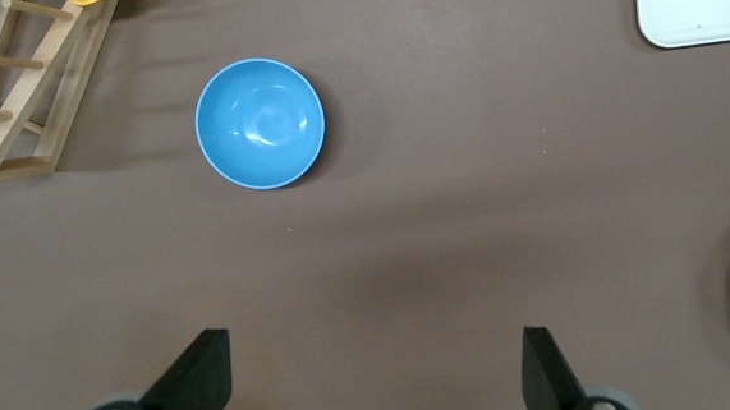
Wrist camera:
To line up with the blue bowl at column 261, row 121, the gripper must shift left.
In this image, the depth of the blue bowl is roughly 22 inches.
